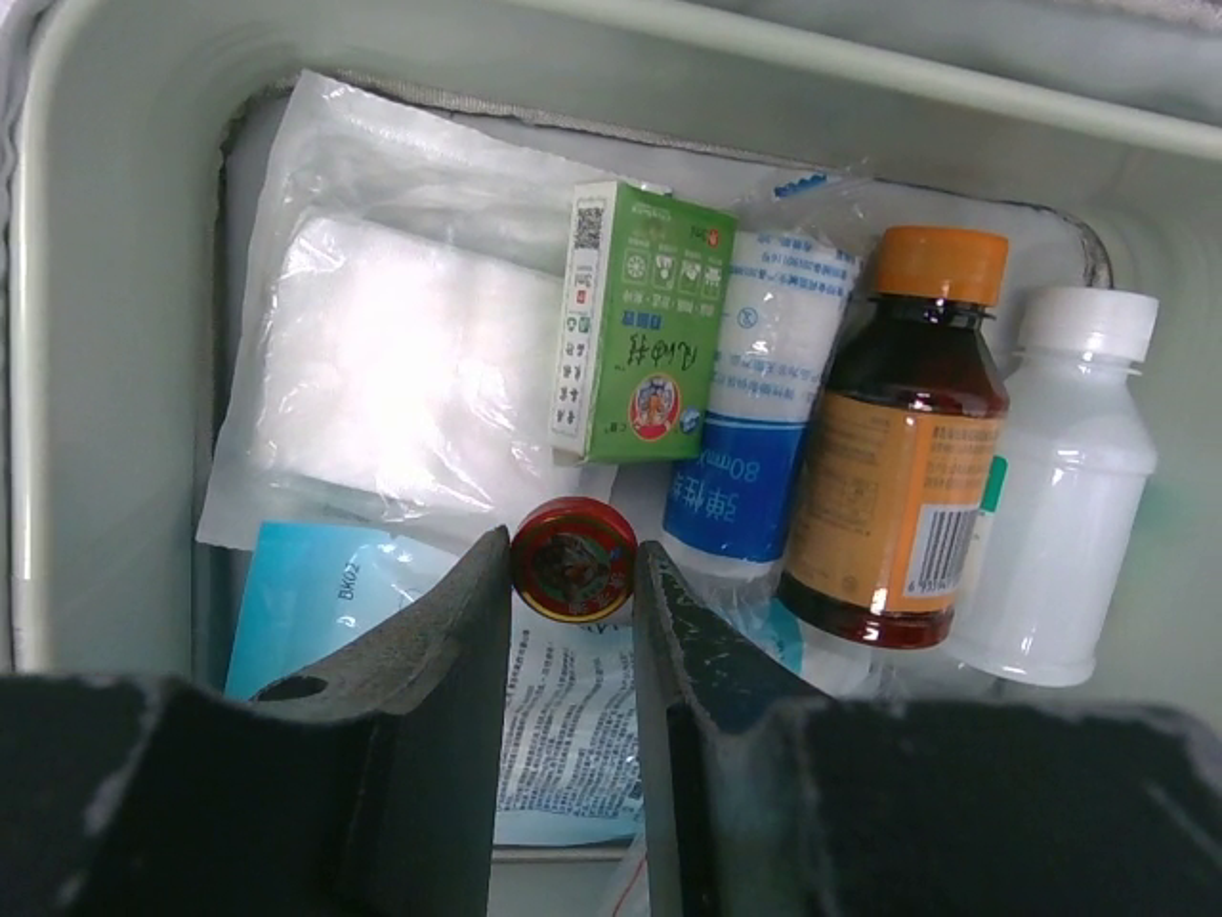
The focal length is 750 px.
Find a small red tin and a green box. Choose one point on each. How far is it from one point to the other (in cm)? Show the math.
Small red tin: at (573, 558), depth ≈ 14.7 cm
Green box: at (642, 321), depth ≈ 16.0 cm
Gap across the image ≈ 5.1 cm
Depth gap = 16.0 − 14.7 = 1.3 cm
Distance = √(gap across the image² + depth gap²) = √(5.1² + 1.3²) = 5.3 cm
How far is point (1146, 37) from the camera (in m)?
0.113
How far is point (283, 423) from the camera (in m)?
0.165
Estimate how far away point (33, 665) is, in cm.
11.5
